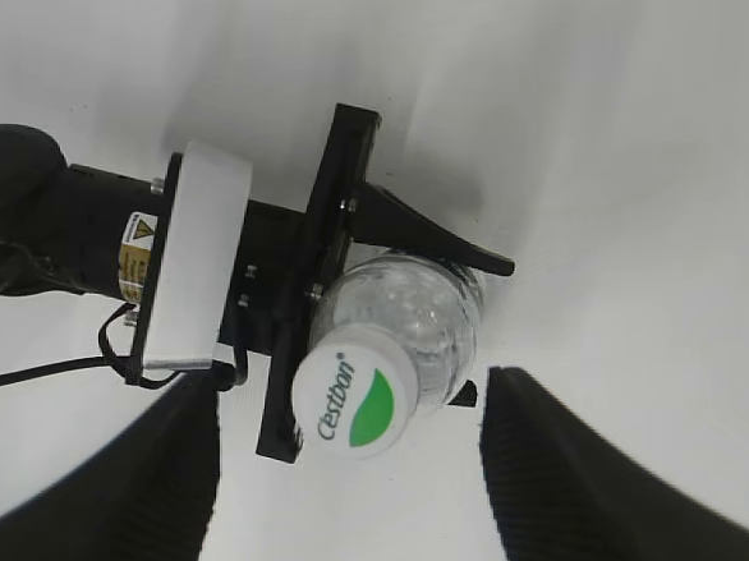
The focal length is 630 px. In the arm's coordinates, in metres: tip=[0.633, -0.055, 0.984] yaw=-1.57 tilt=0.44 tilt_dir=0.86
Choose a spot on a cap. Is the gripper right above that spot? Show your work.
Cap: at (355, 403)
Going straight down, the gripper lands at: (385, 379)
Gap right in the image ≈ -0.007 m
Gap up in the image ≈ -0.006 m
Image right, in the arm's axes = (cos(yaw), sin(yaw)) = (cos(-1.57), sin(-1.57)) = (0.001, -1.000)
Image up, in the arm's axes = (-sin(yaw), cos(yaw)) = (1.000, 0.001)
Move = gap right × image right + gap up × image up = -0.007 × (0.001, -1.000) + (-0.006) × (1.000, 0.001) = (-0.006, 0.007) m
Goal = tip + move = (0.633, -0.055) + (-0.006, 0.007) = (0.627, -0.048) m
Length of the move = √((-0.006)² + 0.007²) = 0.009 m
Lined up (within 0.02 m)? 0.009 < 0.02, so yes
